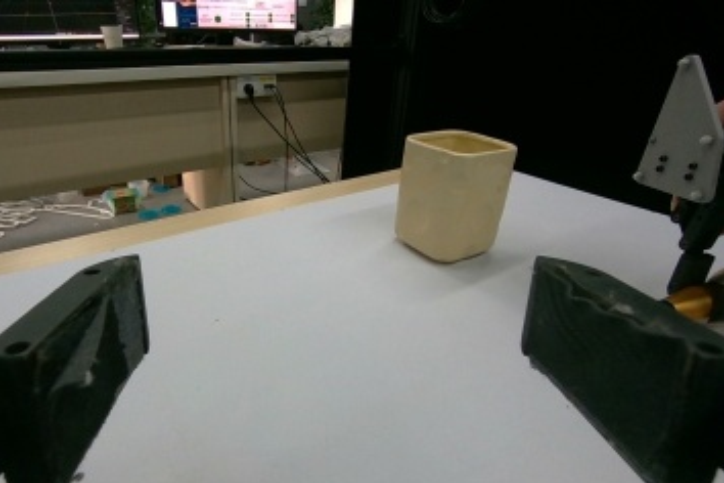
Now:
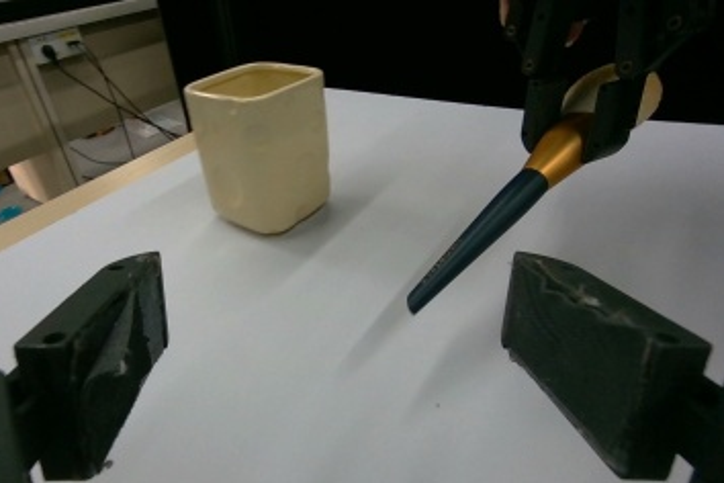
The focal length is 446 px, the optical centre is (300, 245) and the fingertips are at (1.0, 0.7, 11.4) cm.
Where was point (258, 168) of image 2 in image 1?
[449, 207]
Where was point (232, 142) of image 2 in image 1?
[434, 182]
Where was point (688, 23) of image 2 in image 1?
out of view
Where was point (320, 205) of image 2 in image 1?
[482, 251]
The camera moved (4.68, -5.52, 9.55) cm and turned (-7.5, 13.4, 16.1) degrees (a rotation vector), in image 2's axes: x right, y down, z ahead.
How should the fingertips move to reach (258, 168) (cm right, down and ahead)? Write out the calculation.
Match in image 1: (449, 207)
Lens distortion: small
With the camera's turn undone = (449, 207) rotated by (7.5, -13.4, -16.1) degrees = (319, 126)
Disparity in x = 319 - 258 = 61 px
Pixels from centre = 319 - 300 = 19 px
Depth = (focal length × move right - pixels from centre × move ahead) / disparity = (446 × 4.68 - 19 × 9.55) / 61 = (2087.28 - 181.45) / 61 = 1905.83 / 61 = 31.2 cm
Right of the camera = (x - centre x) × depth / focal length = (258 - 300) × 31.2 / 446 = -2.9 cm
Down from the camera = (y - centre y) × depth / focal length = (168 - 245) × 31.2 / 446 = -5.4 cm
From the fingertips = (right, down, depth) - fingertips = (-2.9, -5.4, 31.2) - (1.0, 0.7, 11.4) = (-3.9, -6.1, 19.8) cm
Would the fingertips close on that exact spot? no
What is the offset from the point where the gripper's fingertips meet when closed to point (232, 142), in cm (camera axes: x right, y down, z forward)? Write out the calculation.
Match in image 1: (434, 182)
Lens distortion: small
With the camera's turn undone = (434, 182) rotated by (7.5, -13.4, -16.1) degrees = (299, 104)
Disparity in x = 299 - 232 = 67 px
Pixels from centre = 299 - 300 = -1 px
Depth = (focal length × move right - pixels from centre × move ahead) / disparity = (446 × 4.68 - (-1) × 9.55) / 67 = (2087.28 - (-9.55)) / 67 = 2096.83 / 67 = 31.3 cm
Right of the camera = (x - centre x) × depth / focal length = (232 - 300) × 31.3 / 446 = -4.8 cm
Down from the camera = (y - centre y) × depth / focal length = (142 - 245) × 31.3 / 446 = -7.2 cm
From the fingertips = (right, down, depth) - fingertips = (-4.8, -7.2, 31.3) - (1.0, 0.7, 11.4) = (-5.8, -7.9, 19.9) cm
Would the fingertips close on that exact spot? no
